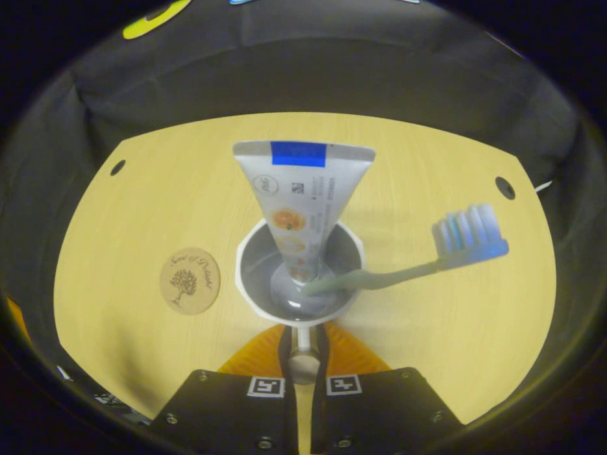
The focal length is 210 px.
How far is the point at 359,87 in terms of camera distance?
1.029ft

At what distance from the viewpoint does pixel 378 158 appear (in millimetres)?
296

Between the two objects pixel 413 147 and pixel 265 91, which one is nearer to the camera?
pixel 413 147

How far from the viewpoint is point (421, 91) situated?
0.278 meters

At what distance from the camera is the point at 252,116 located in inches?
15.20

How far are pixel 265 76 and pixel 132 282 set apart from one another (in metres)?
0.489

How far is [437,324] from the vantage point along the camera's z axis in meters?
0.176

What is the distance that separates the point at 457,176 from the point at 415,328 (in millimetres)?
277

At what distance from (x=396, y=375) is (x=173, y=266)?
26.7cm

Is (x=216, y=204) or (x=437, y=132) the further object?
(x=437, y=132)

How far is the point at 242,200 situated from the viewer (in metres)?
0.272

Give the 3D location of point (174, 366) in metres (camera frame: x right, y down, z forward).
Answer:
(-0.164, 0.198, 0.168)

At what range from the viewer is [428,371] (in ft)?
0.487

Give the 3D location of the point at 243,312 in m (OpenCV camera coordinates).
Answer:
(-0.065, 0.104, 0.203)

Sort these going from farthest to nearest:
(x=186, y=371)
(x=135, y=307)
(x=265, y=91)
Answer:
(x=265, y=91) > (x=135, y=307) > (x=186, y=371)

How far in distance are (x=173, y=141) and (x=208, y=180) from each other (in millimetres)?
215

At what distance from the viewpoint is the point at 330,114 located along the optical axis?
370mm

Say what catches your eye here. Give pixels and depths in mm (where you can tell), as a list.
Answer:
- cup (285, 297)
- toothbrush (472, 253)
- coaster (189, 280): 219 mm
- toothpaste (302, 202)
